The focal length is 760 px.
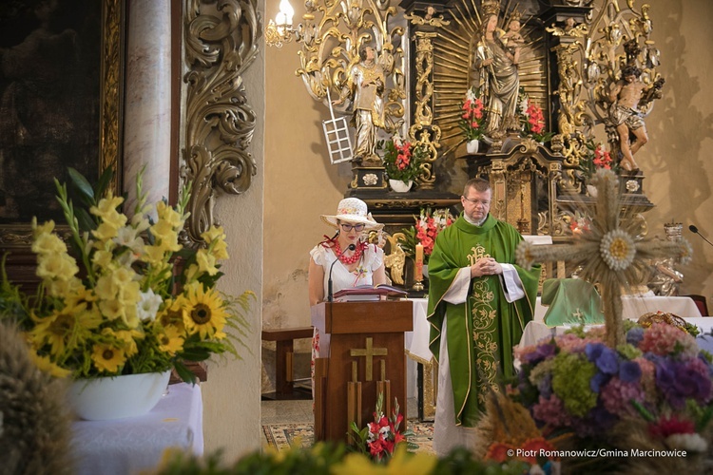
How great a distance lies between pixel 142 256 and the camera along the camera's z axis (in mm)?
2250

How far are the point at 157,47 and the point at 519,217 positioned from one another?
647 centimetres

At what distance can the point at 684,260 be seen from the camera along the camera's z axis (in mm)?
2170

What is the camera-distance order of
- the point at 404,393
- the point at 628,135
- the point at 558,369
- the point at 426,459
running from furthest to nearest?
1. the point at 628,135
2. the point at 404,393
3. the point at 558,369
4. the point at 426,459

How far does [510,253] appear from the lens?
5.61m

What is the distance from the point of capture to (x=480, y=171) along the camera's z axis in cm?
918

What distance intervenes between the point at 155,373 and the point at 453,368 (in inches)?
138

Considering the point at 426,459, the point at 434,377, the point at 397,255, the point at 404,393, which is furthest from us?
the point at 397,255

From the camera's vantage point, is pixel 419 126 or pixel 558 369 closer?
pixel 558 369

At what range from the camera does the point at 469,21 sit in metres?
9.70

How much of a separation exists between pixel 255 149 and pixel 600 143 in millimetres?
7048

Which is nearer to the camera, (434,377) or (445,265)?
(445,265)

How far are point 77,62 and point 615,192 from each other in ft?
8.00

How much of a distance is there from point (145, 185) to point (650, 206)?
324 inches

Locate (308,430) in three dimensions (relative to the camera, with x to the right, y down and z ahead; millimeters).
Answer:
(-422, 1699, 6707)

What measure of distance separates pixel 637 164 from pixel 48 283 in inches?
396

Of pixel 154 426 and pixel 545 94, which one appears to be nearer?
pixel 154 426

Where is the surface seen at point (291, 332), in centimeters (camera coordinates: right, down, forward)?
(-75, 110, 880)

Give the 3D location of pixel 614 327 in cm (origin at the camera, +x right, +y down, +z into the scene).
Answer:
(70, 24, 208)

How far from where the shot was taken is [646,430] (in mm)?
1673

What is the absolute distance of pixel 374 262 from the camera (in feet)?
18.2

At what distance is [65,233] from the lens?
323 cm

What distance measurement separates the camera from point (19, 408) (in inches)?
63.9
